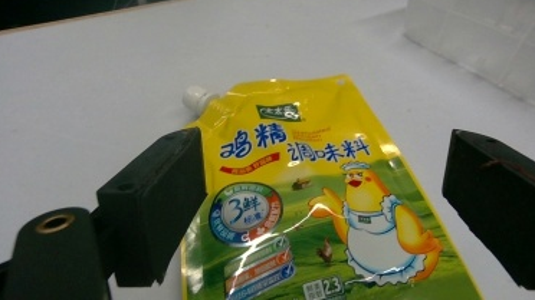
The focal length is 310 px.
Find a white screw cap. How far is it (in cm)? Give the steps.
Position in the image: (199, 98)
Opposite edges: (188, 107), (205, 89)
Size in the image = sqrt((205 - 188)^2 + (107 - 89)^2) = 25 px
True size ≈ 1.9 cm
Depth = focal length * true size / size in the image = 310 * 1.9 / 25 = 23.6 cm
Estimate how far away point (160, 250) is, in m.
0.073
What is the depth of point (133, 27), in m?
0.365
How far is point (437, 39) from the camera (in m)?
0.338
